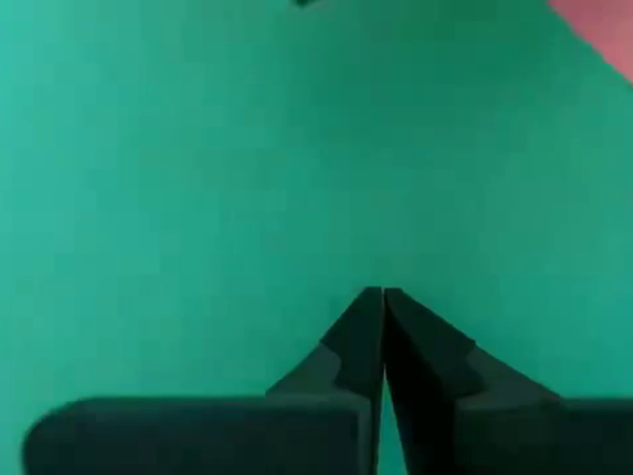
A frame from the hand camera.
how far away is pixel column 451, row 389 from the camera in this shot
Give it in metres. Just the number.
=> 0.059
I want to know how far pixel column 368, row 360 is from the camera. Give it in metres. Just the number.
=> 0.066
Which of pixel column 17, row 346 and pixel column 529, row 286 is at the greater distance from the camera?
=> pixel column 17, row 346
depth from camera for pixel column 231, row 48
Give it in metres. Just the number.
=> 0.137
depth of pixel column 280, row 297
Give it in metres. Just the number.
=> 0.115
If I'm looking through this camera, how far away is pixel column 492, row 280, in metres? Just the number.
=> 0.106
